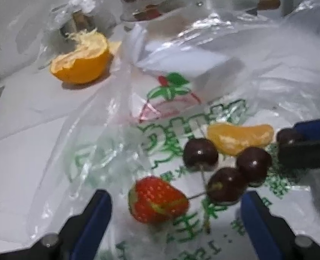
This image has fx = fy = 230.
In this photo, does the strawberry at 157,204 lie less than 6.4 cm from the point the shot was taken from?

No.

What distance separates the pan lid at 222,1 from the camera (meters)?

0.328 m.

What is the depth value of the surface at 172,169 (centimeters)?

19.1 cm.

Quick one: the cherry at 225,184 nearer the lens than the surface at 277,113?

Yes.

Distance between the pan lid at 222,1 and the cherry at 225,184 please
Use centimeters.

31.2 cm.

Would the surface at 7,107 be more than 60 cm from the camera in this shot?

No.

